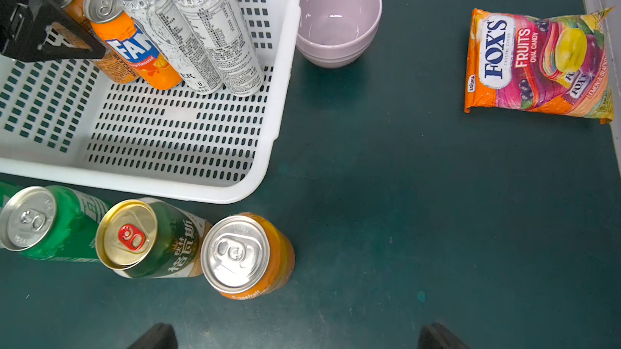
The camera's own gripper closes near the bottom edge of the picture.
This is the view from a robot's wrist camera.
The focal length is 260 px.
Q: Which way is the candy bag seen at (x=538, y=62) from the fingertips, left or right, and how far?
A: 29.8 centimeters right
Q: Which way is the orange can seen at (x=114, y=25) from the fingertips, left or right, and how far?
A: 19.8 centimeters left
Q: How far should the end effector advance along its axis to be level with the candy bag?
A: 28.5 centimeters
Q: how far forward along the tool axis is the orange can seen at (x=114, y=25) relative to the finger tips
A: 26.4 centimeters
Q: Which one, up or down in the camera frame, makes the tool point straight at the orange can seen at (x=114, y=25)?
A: up
